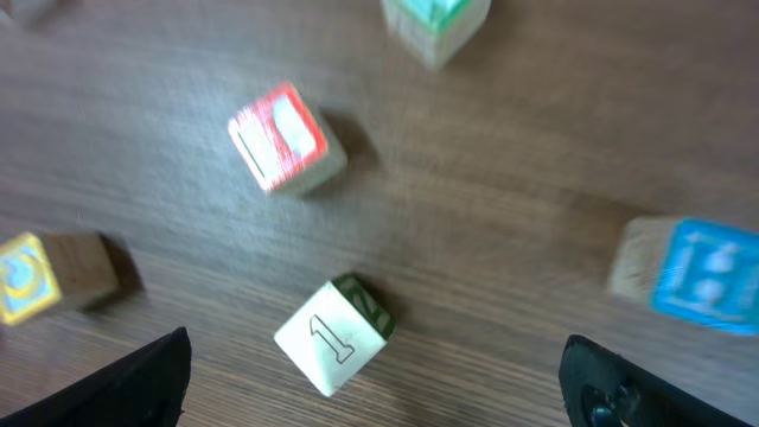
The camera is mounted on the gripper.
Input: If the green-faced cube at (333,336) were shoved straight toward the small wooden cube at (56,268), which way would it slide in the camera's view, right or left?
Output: Left.
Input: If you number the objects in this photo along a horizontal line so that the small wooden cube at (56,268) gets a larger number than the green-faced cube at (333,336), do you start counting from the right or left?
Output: Right.
